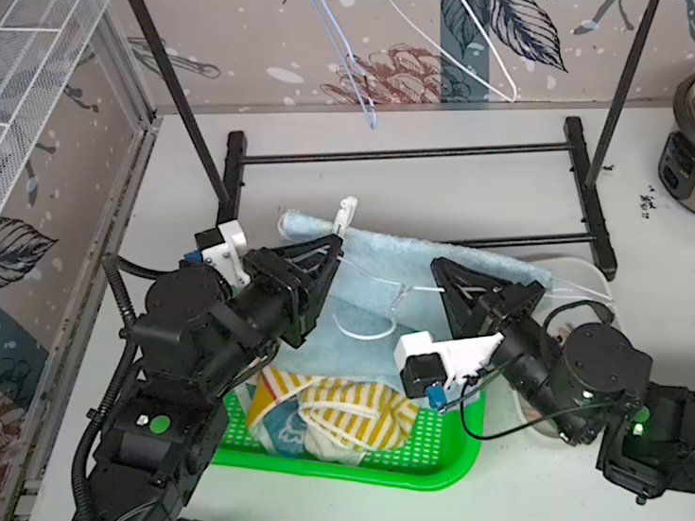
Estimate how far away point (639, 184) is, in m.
1.12
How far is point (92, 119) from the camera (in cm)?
114.0
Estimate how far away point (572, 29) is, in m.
1.17
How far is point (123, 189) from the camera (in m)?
1.19
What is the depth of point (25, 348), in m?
0.95
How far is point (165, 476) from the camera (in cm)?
51.9
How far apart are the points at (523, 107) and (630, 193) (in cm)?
27.4
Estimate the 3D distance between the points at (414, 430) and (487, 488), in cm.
11.1
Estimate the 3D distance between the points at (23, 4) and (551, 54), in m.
0.81
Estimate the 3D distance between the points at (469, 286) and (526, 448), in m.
0.30
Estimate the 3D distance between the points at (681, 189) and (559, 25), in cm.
34.4
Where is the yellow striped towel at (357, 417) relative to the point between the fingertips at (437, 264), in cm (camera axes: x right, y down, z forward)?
-9.5, 20.2, 13.4
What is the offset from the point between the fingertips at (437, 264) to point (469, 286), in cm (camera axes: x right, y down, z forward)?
3.2, 2.1, -0.6
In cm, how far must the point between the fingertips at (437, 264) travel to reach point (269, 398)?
29.5
